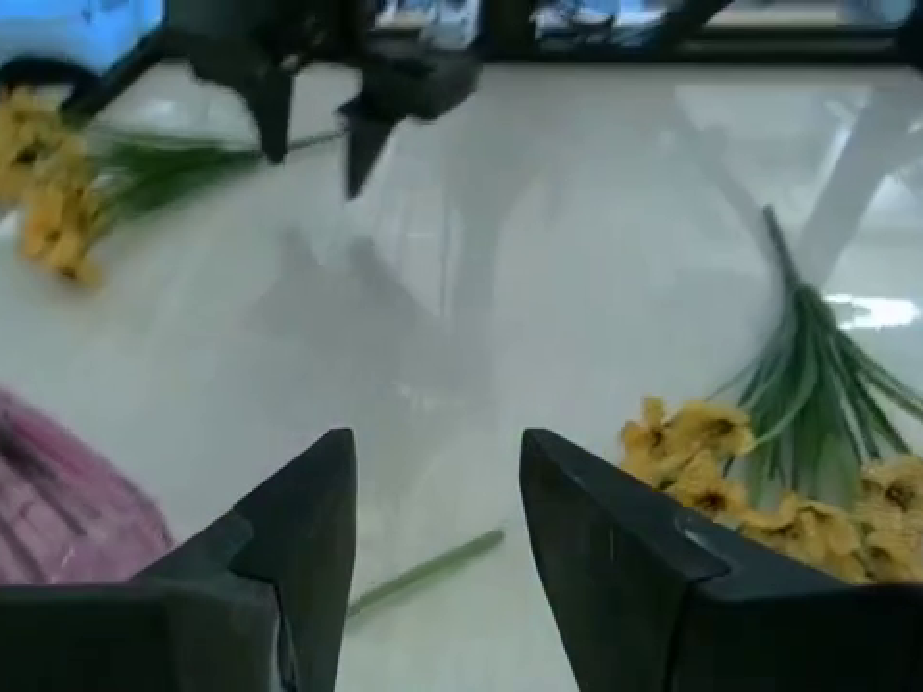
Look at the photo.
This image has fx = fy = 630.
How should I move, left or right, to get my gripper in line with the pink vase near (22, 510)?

left

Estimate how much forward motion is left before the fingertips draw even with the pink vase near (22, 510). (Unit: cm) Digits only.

4.4

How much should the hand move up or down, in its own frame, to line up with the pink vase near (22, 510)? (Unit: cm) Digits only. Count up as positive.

-4.0

